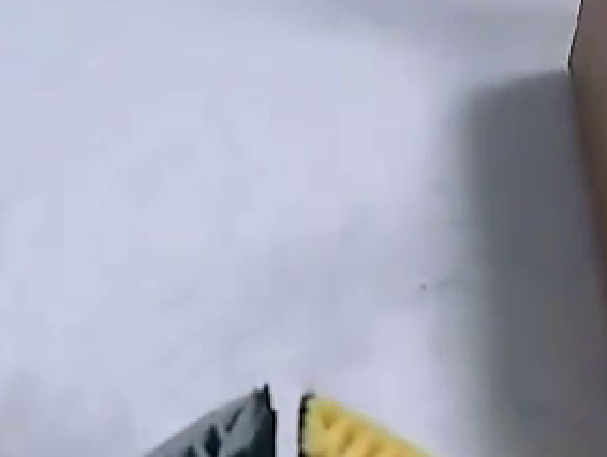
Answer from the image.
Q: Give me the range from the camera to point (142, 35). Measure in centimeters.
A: The depth is 31.0 centimeters.
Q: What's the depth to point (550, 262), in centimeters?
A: Approximately 24.6 centimeters.
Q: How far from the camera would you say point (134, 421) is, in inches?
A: Roughly 8.7 inches from the viewpoint.
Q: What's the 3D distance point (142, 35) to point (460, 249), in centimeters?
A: That's roughly 12.8 centimeters.
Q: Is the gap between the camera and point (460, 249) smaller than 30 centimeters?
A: yes
